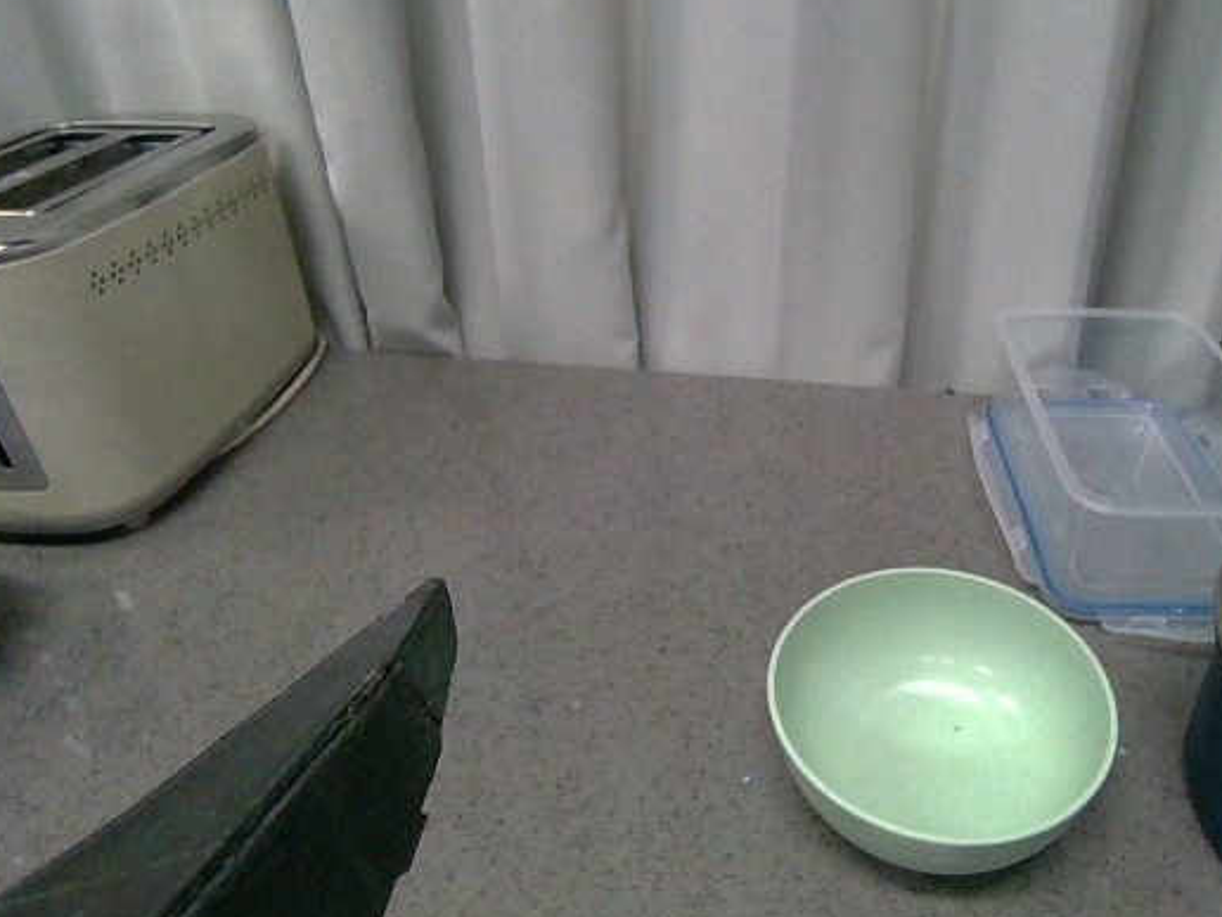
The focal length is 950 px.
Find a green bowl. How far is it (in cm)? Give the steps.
Position in the image: (943, 712)
Edge pixels: (819, 595), (1057, 833)
Apparent span = sqrt((1057 - 819)^2 + (833 - 595)^2) = 337 px
Physical span ≈ 13.5 cm
Distance = focal length * physical span / apparent span = 950 * 13.5 / 337 = 38.1 cm
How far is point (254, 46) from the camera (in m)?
0.618
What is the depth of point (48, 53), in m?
0.664
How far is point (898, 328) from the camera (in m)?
0.663
